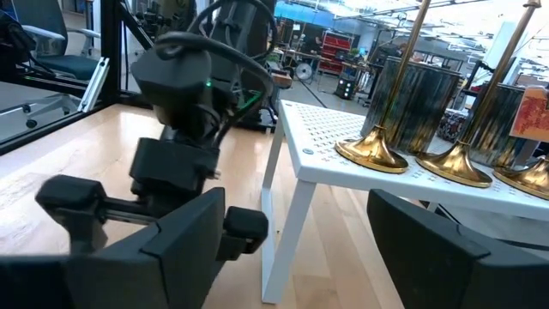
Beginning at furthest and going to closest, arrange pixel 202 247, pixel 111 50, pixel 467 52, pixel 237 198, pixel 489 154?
pixel 467 52 > pixel 111 50 > pixel 237 198 > pixel 489 154 > pixel 202 247

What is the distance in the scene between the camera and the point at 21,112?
2.21 metres

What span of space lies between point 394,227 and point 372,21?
13.380ft

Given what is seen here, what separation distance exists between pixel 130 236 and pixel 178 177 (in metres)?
0.15

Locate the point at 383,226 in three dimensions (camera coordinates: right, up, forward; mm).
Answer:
(37, -24, 94)

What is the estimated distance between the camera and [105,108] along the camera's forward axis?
656 millimetres

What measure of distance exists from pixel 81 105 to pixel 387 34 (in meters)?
3.81

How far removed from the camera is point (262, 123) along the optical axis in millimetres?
734

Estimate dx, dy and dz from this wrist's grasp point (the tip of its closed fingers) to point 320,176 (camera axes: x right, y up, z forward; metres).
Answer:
(0.024, 0.002, 0.099)

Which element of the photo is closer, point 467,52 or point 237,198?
point 237,198

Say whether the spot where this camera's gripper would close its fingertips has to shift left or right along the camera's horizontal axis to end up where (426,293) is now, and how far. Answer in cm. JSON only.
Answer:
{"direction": "right", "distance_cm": 3.0}

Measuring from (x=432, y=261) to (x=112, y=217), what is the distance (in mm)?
239

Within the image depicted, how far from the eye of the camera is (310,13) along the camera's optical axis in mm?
3590

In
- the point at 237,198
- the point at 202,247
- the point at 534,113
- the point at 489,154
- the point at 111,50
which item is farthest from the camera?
the point at 111,50

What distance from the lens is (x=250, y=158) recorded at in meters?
0.57

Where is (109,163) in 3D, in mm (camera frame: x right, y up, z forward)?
(-262, -16, 440)

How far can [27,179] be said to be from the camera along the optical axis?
360mm

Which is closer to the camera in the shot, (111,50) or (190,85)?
(190,85)

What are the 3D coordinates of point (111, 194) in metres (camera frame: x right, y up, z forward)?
(-0.217, -0.054, 0.369)

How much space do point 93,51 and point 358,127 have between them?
3781 mm

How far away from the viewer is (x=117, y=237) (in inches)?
11.95

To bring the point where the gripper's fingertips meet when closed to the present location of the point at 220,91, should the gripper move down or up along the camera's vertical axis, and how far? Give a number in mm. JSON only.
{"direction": "up", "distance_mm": 74}

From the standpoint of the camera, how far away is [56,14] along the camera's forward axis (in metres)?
2.30

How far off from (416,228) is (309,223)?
13.32 inches

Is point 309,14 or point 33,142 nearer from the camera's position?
point 33,142

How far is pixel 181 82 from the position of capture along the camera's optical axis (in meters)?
0.20

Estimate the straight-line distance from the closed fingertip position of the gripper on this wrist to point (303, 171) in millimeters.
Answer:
99
